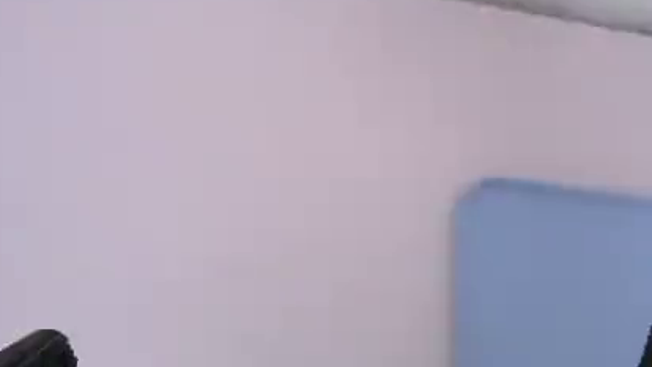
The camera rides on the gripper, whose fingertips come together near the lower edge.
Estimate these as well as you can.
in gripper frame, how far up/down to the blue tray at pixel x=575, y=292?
down: 20.9 cm
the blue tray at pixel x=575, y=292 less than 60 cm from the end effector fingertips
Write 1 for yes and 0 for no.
1
